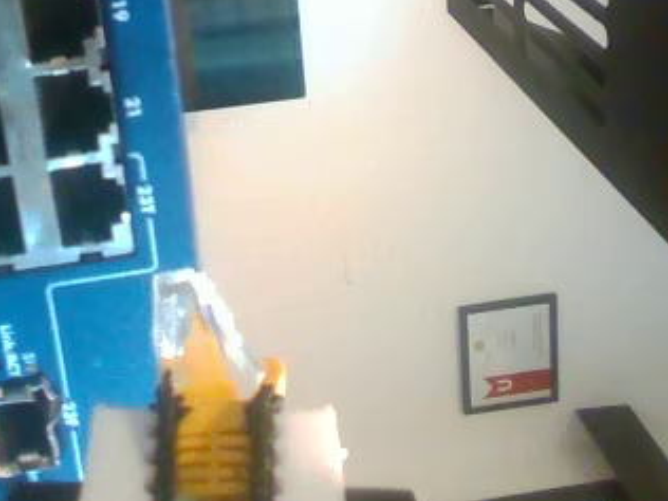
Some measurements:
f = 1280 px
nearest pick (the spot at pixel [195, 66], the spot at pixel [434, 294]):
spot at pixel [195, 66]
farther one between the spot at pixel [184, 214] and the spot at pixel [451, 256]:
spot at pixel [451, 256]
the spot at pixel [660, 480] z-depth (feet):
14.0
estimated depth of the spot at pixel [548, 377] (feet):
14.6
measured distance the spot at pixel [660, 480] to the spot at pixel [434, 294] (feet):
3.3
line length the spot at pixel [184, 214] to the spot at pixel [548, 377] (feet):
14.3
